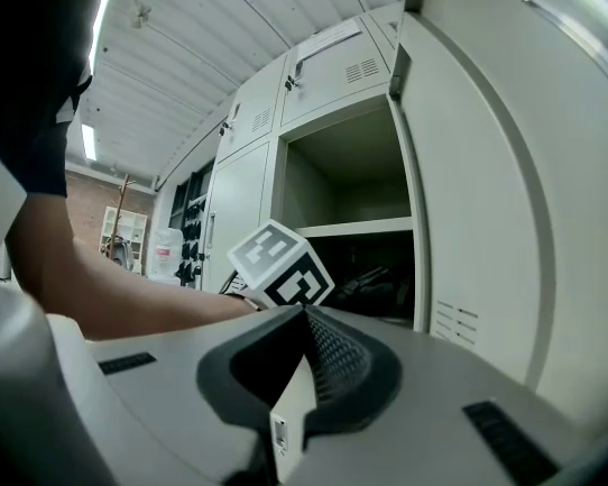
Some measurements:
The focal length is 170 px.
Say the depth of pixel x=422, y=306. Give it in centimeters.
Answer: 16.3 cm.
closest to cam between pixel x=298, y=277 and pixel x=320, y=217?
Answer: Pixel x=298, y=277.
What's the distance from my viewpoint to pixel x=441, y=204? Give it in centimeters.
Answer: 14.0 cm.
Would you say pixel x=196, y=140 or pixel x=260, y=129 is farther from the camera?
Answer: Pixel x=196, y=140.
Checking: how far is pixel x=293, y=154 from my camera right now? Give it in centimeters.
Answer: 38.5 cm.
What's the straight distance from pixel x=422, y=306 over to pixel x=293, y=154? Give it in centimeters.
Answer: 40.1 cm.
